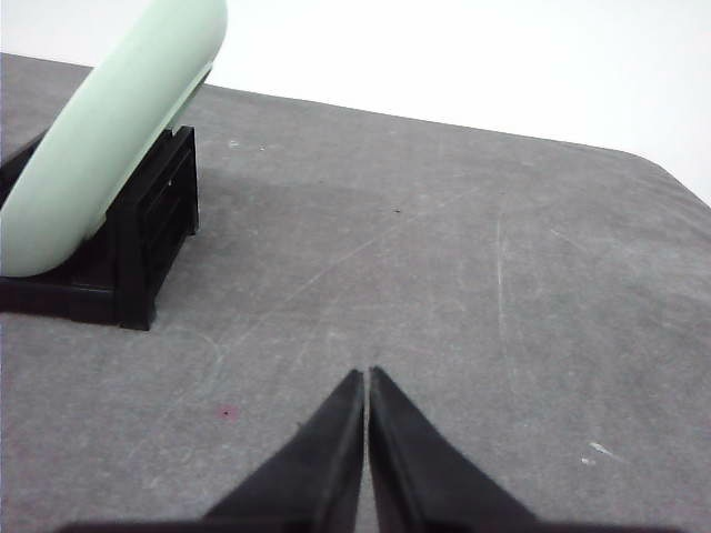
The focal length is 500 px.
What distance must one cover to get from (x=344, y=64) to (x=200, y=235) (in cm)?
38.1

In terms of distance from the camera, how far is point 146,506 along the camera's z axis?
0.20 m

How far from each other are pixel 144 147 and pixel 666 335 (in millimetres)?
351

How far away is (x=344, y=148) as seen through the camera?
0.56 m

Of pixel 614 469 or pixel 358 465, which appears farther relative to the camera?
pixel 614 469

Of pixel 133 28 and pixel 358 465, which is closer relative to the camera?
pixel 358 465

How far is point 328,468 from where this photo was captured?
78 mm

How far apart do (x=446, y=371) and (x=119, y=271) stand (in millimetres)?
188

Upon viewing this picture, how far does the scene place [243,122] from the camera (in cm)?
57.5

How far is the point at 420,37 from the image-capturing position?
2.073ft

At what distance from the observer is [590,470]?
251 millimetres

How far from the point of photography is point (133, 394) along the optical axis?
0.808 feet

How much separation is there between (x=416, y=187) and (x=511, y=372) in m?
0.25

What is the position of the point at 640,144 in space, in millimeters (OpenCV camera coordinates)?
(377, -165, 693)

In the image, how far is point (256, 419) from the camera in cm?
24.5

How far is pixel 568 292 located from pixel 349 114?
0.40 metres

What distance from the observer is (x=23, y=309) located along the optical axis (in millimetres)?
276

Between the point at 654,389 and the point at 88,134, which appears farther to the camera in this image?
the point at 654,389

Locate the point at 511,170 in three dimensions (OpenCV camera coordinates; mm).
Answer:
(169, -110, 582)

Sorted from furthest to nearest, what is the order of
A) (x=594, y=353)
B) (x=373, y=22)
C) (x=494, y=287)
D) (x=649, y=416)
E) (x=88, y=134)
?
(x=373, y=22) > (x=494, y=287) > (x=594, y=353) > (x=649, y=416) > (x=88, y=134)

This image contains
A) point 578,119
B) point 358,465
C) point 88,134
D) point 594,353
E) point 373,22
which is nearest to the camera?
point 358,465

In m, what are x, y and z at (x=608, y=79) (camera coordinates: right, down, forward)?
(0.312, -0.239, 0.649)

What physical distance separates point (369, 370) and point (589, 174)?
458 mm
